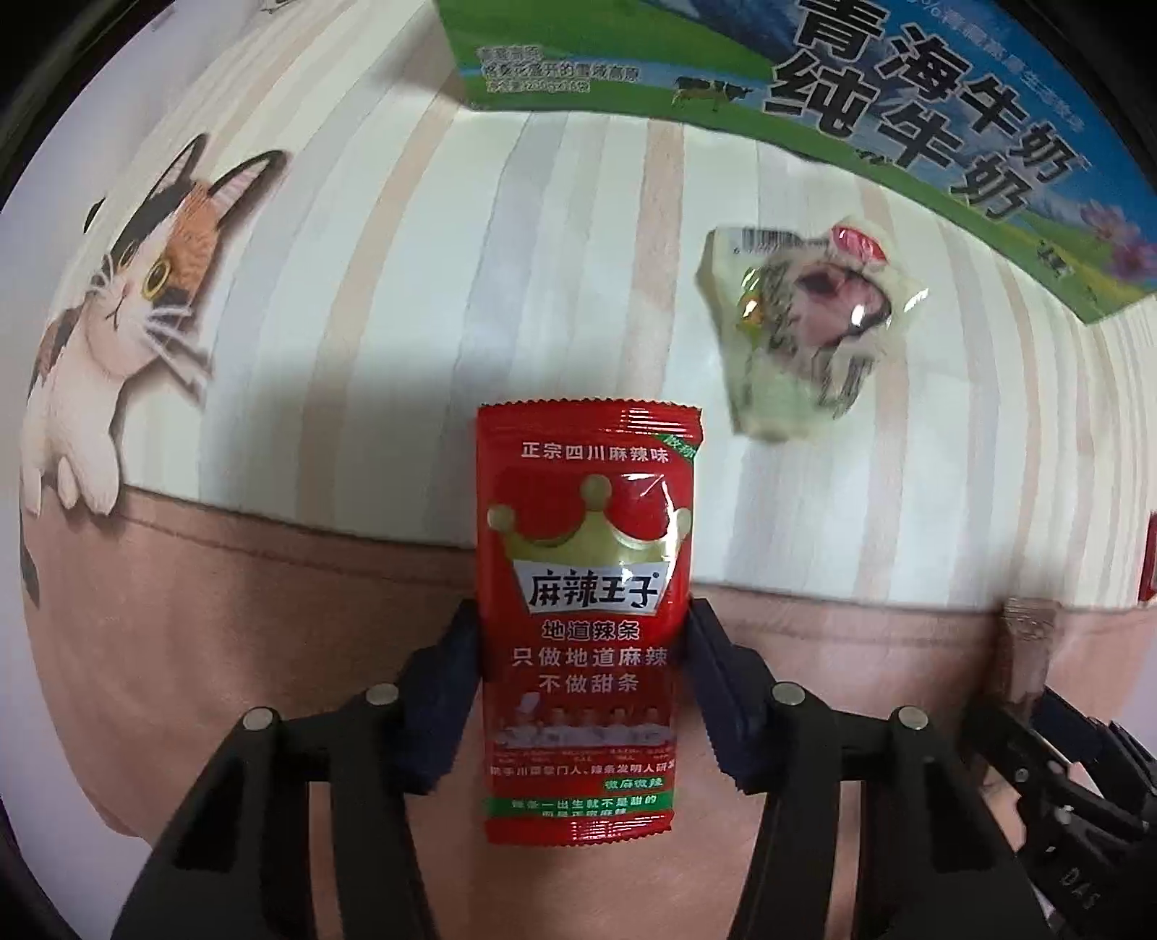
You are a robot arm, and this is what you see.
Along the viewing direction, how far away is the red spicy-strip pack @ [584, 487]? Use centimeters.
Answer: around 9.9 cm
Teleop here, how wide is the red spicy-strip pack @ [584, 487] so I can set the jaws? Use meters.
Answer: around 0.047 m
